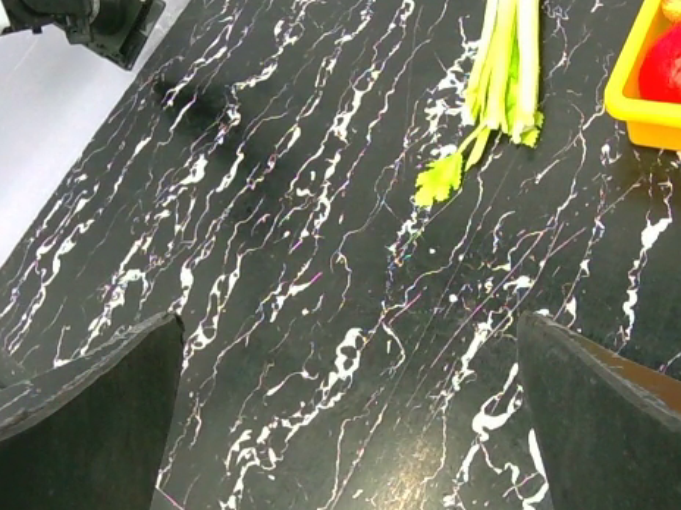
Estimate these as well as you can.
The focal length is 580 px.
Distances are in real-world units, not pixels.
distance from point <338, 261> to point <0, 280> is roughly 19.7 inches
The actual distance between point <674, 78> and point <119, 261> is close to 22.6 inches.
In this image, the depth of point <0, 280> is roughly 29.9 inches.
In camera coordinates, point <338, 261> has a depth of 20.7 inches.
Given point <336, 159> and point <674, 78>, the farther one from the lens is point <336, 159>.
